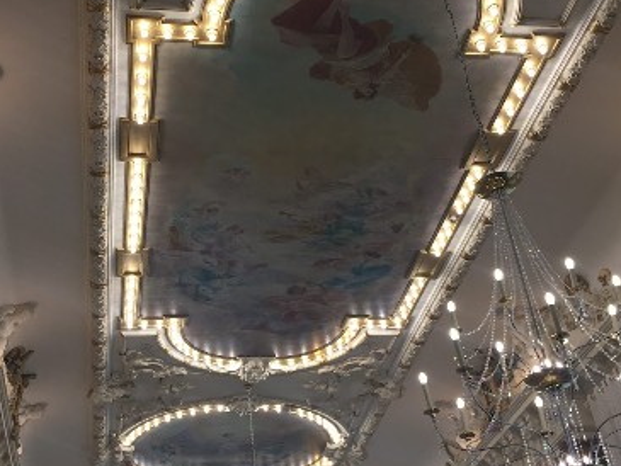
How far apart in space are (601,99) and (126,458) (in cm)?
995

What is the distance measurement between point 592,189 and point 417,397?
5.09m

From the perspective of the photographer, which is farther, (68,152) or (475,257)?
(475,257)

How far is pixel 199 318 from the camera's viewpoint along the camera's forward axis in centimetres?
1233

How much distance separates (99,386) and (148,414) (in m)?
1.37

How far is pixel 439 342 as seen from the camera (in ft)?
43.0

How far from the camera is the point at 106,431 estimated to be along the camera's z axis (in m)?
14.7

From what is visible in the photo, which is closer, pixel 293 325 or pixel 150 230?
pixel 150 230

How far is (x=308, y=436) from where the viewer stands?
1618 centimetres

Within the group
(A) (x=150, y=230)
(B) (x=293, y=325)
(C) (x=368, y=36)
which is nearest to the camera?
(C) (x=368, y=36)

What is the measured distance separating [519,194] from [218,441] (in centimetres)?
778

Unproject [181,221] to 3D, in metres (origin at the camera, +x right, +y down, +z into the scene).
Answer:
(-1.34, -0.11, 10.41)

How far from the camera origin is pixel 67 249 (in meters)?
10.5

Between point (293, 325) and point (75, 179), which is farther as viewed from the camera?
point (293, 325)

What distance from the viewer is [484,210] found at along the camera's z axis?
10660mm

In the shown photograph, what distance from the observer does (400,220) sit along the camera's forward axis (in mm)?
10757

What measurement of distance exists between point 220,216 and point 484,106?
9.50ft

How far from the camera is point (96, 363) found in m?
12.7

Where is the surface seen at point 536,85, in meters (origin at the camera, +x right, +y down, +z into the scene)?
(2.00, -1.31, 9.09)

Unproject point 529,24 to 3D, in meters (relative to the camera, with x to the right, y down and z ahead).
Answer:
(1.81, -1.72, 8.43)

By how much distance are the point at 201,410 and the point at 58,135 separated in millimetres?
6829

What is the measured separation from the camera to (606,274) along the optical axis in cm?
1071

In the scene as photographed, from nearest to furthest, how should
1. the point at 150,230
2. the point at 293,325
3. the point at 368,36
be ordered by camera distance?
the point at 368,36
the point at 150,230
the point at 293,325
